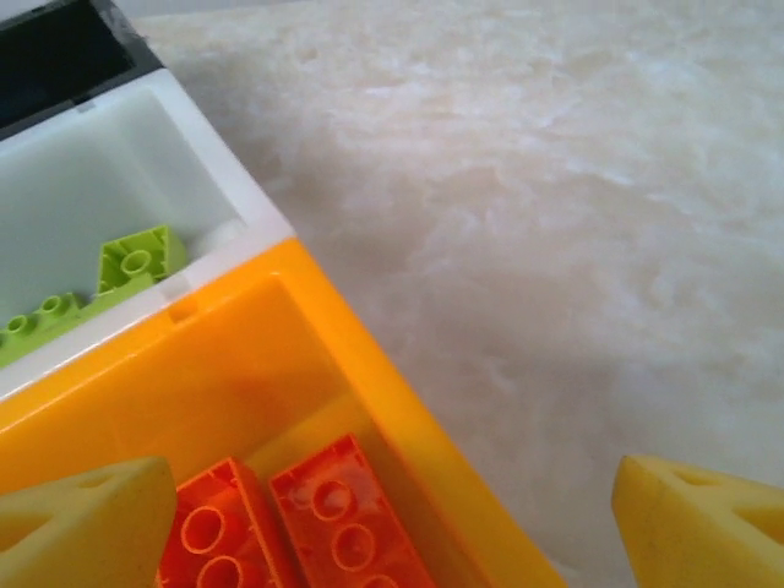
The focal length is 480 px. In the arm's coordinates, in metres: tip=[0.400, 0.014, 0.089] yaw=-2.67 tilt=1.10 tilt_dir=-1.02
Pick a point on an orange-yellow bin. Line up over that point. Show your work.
Orange-yellow bin: pixel (260, 368)
Spot straight below the gripper: (430, 548)
Gap right in the picture: about -0.044 m
Gap up in the picture: about 0.043 m
Picture right, in the arm's axes = (cos(yaw), sin(yaw)) = (cos(-2.67), sin(-2.67)) = (-0.891, -0.454)
Picture up, in the arm's axes = (-sin(yaw), cos(yaw)) = (0.454, -0.891)
Move = gap right * picture right + gap up * picture up = -0.044 * (-0.891, -0.454) + 0.043 * (0.454, -0.891) = (0.059, -0.018) m
New position = tip + move = (0.400, 0.014) + (0.059, -0.018) = (0.459, -0.004) m
Distance to move = sqrt(0.059^2 + (-0.018)^2) = 0.062 m
Lined up already (within 0.02 m)? 0.062 >= 0.02, so no
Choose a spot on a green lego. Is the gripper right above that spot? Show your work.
Green lego: pixel (153, 251)
Spot straight below the gripper: (430, 548)
Gap right in the picture: about -0.119 m
Gap up in the picture: about 0.123 m
Picture right, in the arm's axes = (cos(yaw), sin(yaw)) = (cos(-2.67), sin(-2.67)) = (-0.891, -0.454)
Picture up, in the arm's axes = (-sin(yaw), cos(yaw)) = (0.454, -0.891)
Move = gap right * picture right + gap up * picture up = -0.119 * (-0.891, -0.454) + 0.123 * (0.454, -0.891) = (0.162, -0.056) m
New position = tip + move = (0.400, 0.014) + (0.162, -0.056) = (0.562, -0.042) m
Distance to move = sqrt(0.162^2 + (-0.056)^2) = 0.171 m
Lined up (within 0.02 m)? 0.171 >= 0.02, so no
